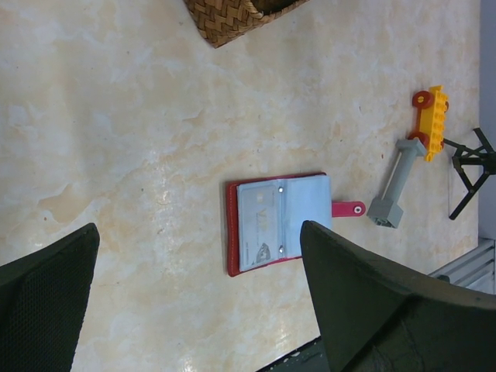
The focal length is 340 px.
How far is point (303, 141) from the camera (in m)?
0.416
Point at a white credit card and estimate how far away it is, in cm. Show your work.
Pixel: (258, 197)
Edge pixels: (257, 183), (262, 264)
Size in the image = sqrt((262 - 257)**2 + (264 - 183)**2) = 81 px
Real size ~ 9.4 cm
Distance = focal length * real size / size in the image = 340 * 9.4 / 81 = 39.5 cm
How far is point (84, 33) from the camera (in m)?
0.279
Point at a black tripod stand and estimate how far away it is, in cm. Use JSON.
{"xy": [482, 156], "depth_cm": 56.0}
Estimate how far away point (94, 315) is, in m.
0.300
